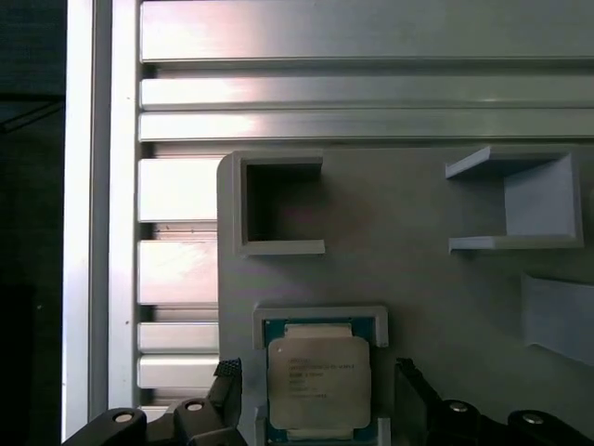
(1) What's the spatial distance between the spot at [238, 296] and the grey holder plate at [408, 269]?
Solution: 0.080 m.
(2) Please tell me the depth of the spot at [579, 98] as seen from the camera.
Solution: 0.180 m.
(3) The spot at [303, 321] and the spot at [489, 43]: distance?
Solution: 0.163 m.
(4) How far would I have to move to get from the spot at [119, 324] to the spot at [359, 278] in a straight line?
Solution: 0.118 m.
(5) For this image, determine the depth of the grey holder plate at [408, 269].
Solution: 0.171 m.
